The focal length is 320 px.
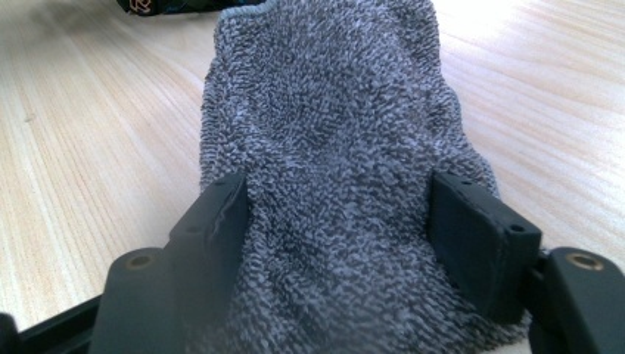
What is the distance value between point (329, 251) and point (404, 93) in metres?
0.053

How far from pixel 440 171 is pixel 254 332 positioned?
0.221ft

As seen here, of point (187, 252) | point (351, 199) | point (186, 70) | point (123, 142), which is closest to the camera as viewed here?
point (187, 252)

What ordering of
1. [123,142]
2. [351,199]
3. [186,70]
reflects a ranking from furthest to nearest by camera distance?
[186,70] > [123,142] > [351,199]

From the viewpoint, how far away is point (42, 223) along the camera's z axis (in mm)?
129

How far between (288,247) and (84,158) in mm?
117

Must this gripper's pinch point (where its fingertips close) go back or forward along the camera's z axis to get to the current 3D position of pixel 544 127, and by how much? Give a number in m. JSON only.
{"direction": "forward", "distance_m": 0.025}

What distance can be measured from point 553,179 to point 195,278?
0.432 ft

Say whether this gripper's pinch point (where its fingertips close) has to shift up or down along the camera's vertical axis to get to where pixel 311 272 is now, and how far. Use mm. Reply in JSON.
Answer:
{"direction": "down", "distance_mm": 19}

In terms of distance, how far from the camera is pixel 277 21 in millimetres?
131

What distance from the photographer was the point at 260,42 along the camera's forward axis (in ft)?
0.435

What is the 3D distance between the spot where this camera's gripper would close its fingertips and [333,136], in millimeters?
22

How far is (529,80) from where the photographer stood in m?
0.154

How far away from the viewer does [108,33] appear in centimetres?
20.9

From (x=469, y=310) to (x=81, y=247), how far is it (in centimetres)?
13.5

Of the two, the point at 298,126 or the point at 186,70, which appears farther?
the point at 186,70

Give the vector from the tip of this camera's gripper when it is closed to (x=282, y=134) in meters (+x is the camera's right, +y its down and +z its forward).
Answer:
(-0.019, -0.021, 0.000)

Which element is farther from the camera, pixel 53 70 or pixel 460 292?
pixel 53 70

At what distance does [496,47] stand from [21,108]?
25.8 centimetres

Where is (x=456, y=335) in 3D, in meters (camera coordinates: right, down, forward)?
(0.036, 0.039, 0.079)

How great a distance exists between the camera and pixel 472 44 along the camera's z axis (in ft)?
0.569

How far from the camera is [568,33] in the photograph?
0.173 m

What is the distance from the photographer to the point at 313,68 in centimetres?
11.7

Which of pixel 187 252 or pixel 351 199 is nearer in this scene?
pixel 187 252

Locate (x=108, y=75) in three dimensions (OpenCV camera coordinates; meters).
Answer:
(-0.117, -0.058, 0.183)

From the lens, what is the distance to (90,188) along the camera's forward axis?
0.451 feet

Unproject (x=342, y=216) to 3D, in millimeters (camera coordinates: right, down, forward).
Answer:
(9, 11, 91)
